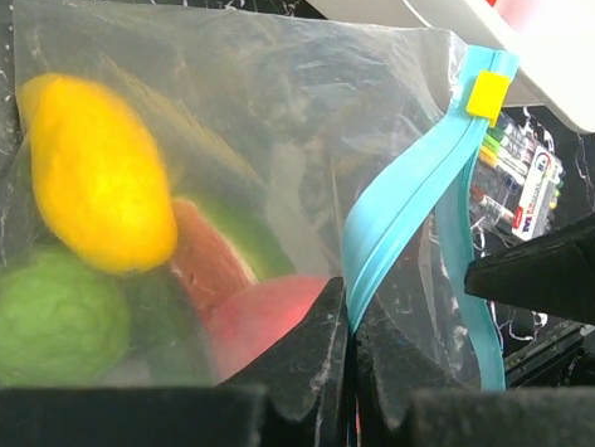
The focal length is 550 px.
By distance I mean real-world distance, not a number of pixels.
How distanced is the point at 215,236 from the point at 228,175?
0.03 m

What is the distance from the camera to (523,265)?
0.20 m

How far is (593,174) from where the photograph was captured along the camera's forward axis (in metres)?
0.57

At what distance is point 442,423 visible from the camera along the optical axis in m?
0.03

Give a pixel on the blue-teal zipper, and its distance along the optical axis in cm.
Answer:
(401,204), 11.6 cm

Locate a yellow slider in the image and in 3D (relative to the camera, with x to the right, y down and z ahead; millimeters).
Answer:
(487, 95), at (53, -35, 145)

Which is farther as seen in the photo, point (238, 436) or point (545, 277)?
point (545, 277)

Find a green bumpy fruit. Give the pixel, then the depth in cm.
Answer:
(50, 317), 26.6 cm

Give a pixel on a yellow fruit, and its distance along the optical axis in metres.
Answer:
[92, 173], 0.269 metres

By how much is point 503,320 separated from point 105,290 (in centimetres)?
37.7

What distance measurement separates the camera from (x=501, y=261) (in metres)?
0.20

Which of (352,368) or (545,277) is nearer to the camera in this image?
(352,368)

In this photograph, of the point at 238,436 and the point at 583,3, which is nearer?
the point at 238,436

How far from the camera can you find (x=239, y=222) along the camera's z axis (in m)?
0.27

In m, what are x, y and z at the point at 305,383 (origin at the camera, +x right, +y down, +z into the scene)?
(0.001, 0.023, 0.078)

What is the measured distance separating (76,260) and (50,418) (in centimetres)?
26.0

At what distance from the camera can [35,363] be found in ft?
0.88

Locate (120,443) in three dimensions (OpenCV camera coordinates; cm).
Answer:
(-1.0, 1.3, 3.3)

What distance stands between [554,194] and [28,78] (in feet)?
1.50

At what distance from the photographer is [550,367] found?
1.735 ft

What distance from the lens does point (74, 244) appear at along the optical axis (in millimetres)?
274
